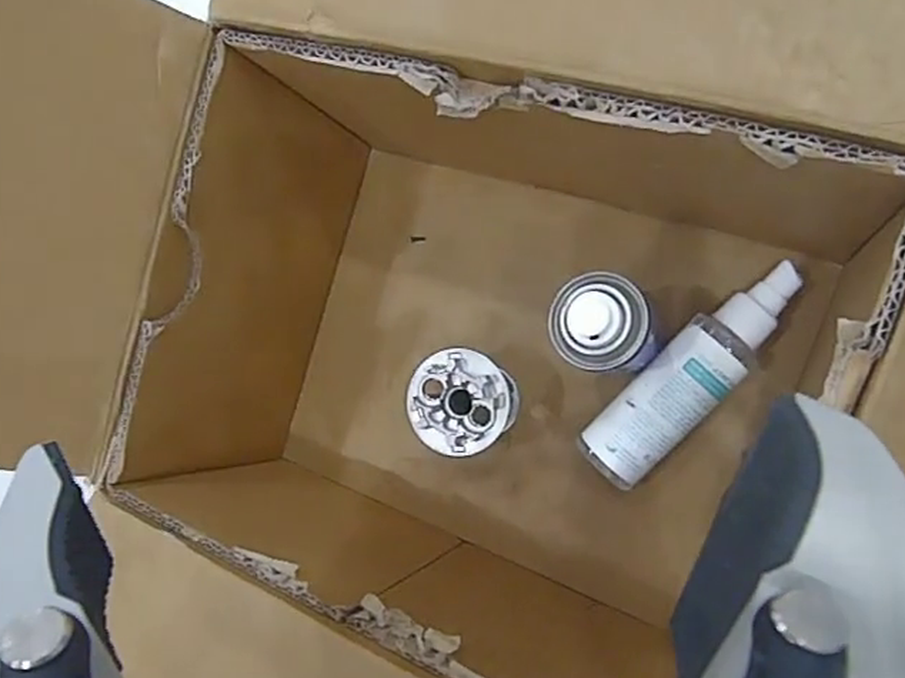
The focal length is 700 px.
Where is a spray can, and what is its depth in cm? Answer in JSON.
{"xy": [597, 320], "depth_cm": 33.0}
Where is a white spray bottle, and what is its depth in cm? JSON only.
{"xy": [680, 391], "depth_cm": 34.4}
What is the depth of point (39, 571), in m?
0.088
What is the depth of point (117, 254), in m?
0.332
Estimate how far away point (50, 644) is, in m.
0.075
